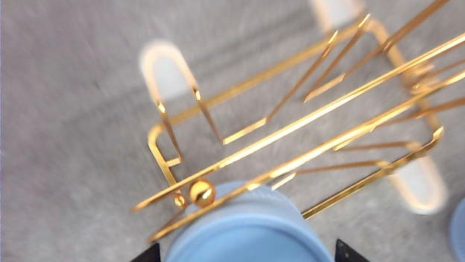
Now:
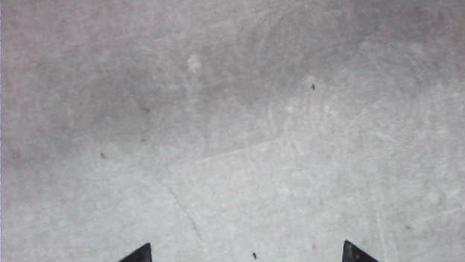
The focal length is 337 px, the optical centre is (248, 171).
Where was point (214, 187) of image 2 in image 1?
out of view
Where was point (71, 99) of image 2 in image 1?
out of view
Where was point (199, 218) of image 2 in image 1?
out of view
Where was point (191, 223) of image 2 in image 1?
out of view
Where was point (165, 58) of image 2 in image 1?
out of view
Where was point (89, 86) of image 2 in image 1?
out of view
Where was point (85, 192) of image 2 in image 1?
out of view
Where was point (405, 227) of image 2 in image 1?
out of view
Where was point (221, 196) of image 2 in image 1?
out of view
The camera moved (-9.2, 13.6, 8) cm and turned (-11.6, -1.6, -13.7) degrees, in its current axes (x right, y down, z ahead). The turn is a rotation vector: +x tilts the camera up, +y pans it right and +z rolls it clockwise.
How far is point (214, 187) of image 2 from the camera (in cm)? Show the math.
Same point in image 1: out of view, so can't triangulate
Estimated depth ≈ 23.4 cm
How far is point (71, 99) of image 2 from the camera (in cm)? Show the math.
Same point in image 1: out of view, so can't triangulate
Estimated depth ≈ 21.9 cm
